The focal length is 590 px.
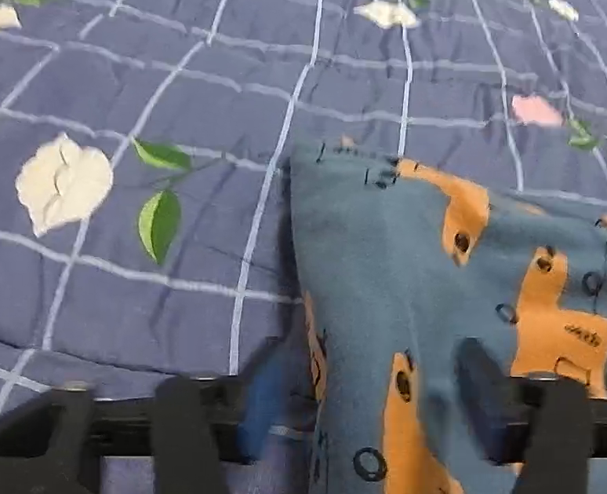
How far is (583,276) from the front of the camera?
0.672 feet

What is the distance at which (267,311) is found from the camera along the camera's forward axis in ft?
0.721

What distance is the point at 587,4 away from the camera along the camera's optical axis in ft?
1.902

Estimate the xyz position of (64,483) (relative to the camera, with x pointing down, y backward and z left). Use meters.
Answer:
(0.030, -0.067, 0.031)

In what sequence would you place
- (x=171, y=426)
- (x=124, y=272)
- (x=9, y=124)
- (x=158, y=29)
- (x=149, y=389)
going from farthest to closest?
(x=158, y=29), (x=9, y=124), (x=124, y=272), (x=149, y=389), (x=171, y=426)

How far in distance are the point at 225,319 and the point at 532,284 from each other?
0.114 m

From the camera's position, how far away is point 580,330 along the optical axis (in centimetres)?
19.6

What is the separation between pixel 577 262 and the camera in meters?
0.208

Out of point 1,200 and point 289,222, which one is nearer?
point 1,200

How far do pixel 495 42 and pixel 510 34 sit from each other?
33 mm

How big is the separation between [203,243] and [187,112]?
8.5cm

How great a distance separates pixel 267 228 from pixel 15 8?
0.220 metres

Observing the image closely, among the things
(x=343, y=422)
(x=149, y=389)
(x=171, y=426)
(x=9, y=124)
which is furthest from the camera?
(x=9, y=124)

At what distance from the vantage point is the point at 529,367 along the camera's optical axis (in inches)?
7.41

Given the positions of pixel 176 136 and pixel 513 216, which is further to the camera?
pixel 176 136

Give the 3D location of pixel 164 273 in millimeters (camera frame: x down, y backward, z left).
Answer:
(10, -217, 52)

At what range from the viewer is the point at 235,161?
0.875 feet

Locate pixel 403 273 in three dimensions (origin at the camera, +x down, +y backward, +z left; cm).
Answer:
(0.9, -18.8, -3.2)

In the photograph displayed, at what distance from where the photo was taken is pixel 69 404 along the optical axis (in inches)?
3.55

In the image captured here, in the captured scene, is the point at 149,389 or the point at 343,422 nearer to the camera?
the point at 343,422

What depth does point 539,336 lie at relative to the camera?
0.634 ft

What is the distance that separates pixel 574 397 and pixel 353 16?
0.375 meters

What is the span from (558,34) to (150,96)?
1.236ft
